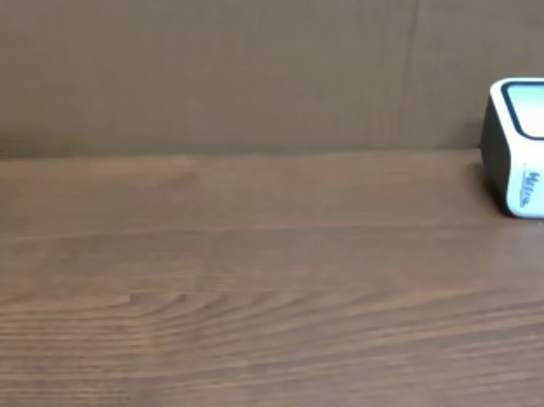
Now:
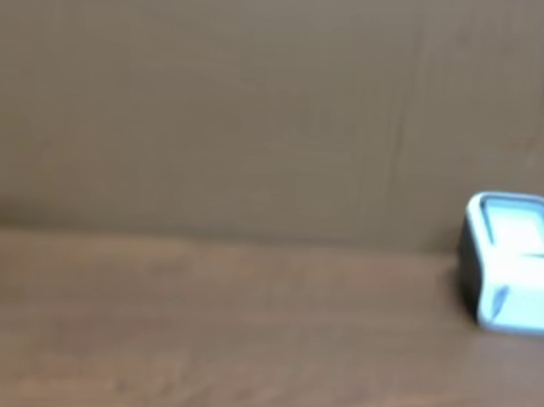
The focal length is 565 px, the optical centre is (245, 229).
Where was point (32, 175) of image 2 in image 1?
[25, 100]
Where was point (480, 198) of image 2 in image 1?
[502, 86]
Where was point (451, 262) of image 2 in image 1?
[474, 155]
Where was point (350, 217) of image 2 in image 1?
[363, 118]
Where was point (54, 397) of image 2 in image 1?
[66, 314]
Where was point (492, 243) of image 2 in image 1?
[518, 131]
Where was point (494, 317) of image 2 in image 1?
[523, 207]
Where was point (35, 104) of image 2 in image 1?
[19, 22]
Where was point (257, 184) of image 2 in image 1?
[262, 90]
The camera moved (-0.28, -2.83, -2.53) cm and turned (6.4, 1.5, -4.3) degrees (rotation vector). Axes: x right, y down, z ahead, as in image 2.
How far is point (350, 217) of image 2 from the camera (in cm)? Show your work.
Same point in image 1: (363, 118)
Lens distortion: small
Without the rotation = (363, 118) rotated by (-6.4, -1.5, 4.3) degrees = (352, 191)
Parallax in y = 191 − 217 = -26 px
Pixels from centre = 191 − 229 = -38 px
Depth = (focal length × move down − pixels from centre × move ahead) / parallax = (565 × (-2.83) − (-38) × (-2.53)) / (-26) = (-1598.95 − 96.14) / (-26) = -1695.09 / (-26) = 65.2 cm
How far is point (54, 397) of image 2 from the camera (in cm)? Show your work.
Same point in image 1: (66, 314)
Lens distortion: small
Without the rotation = (66, 314) rotated by (-6.4, -1.5, 4.3) degrees = (37, 366)
Parallax in y = 366 − 397 = -31 px
Pixels from centre = 366 − 229 = 137 px
Depth = (focal length × move down − pixels from centre × move ahead) / parallax = (565 × (-2.83) − 137 × (-2.53)) / (-31) = (-1598.95 − (-346.61)) / (-31) = -1252.34 / (-31) = 40.4 cm
